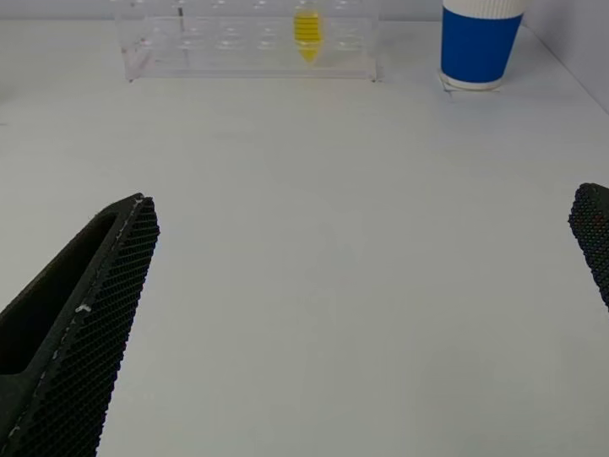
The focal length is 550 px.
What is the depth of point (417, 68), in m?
0.544
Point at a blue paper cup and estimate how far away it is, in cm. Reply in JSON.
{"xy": [484, 12], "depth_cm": 45.4}
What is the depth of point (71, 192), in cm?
37.4
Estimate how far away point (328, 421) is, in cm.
24.0
